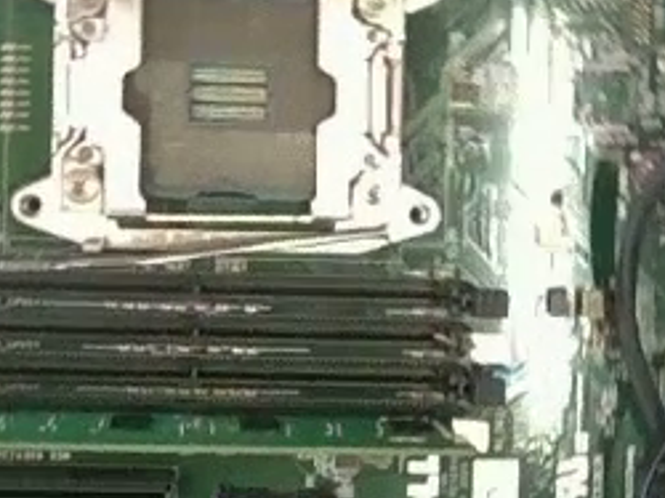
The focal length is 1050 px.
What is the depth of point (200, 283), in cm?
25.2
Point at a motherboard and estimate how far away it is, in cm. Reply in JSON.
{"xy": [139, 113], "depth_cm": 25.4}
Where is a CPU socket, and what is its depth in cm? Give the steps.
Location: (227, 65)
Endpoints: (54, 89), (400, 89)
Apparent size = 400 - 54 = 346 px
Actual size ≈ 8.4 cm
Distance from the camera = focal length · actual size / apparent size = 1050 · 8.4 / 346 = 25.5 cm
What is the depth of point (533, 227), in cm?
25.9
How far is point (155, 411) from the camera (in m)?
0.25
